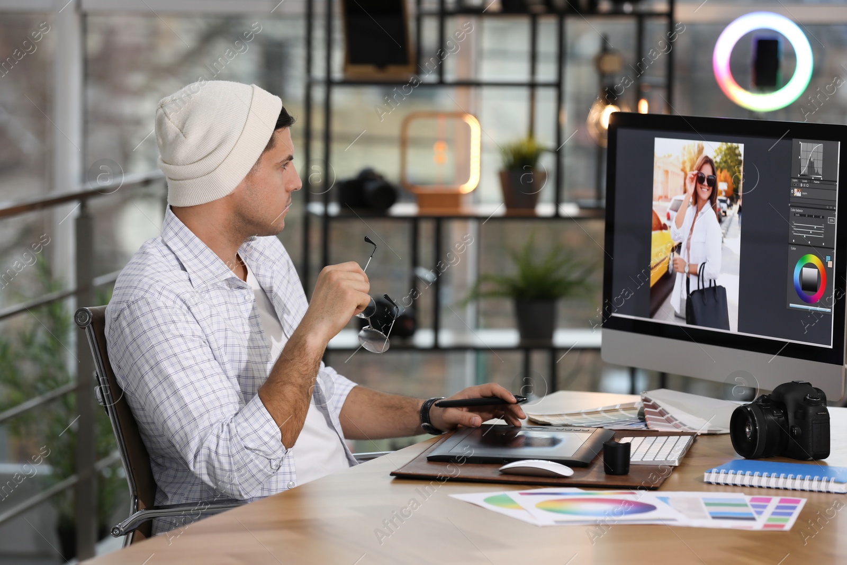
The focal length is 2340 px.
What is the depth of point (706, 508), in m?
3.359
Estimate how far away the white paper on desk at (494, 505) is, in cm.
337.5
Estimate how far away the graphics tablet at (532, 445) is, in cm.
362.2
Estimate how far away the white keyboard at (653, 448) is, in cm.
361.9
